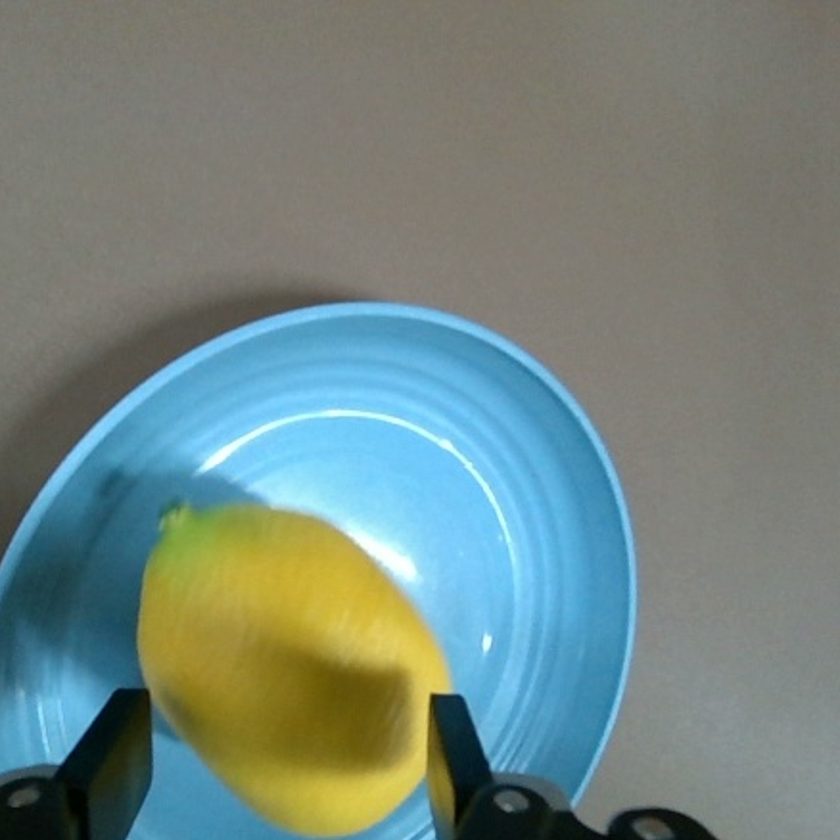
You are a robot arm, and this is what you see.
Exceeds 22 mm in width: the lemon at pixel (288, 660)? Write 1 for yes and 0 for no. -> 1
How far is the blue plate at pixel (399, 422) located from the lemon at pixel (288, 660)? -> Approximately 87 mm.
Give me the longest visible dimension of the lemon at pixel (288, 660). -> Approximately 79 mm.
camera to the lemon at pixel (288, 660) distance pls -> Approximately 149 mm.
